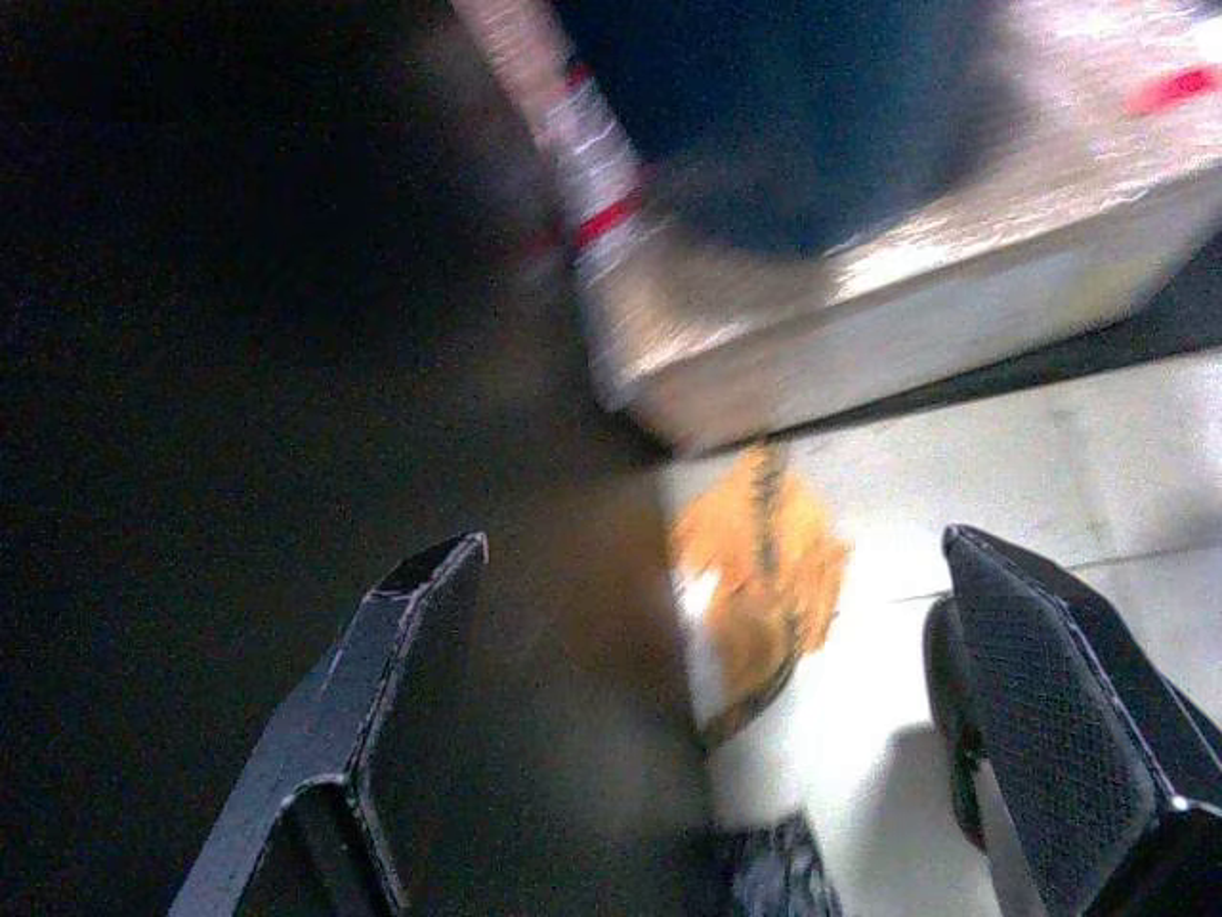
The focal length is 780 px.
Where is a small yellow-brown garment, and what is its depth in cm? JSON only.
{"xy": [770, 616], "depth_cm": 65.6}
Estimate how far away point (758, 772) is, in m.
0.625
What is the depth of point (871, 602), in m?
0.642
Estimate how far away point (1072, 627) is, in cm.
8.2
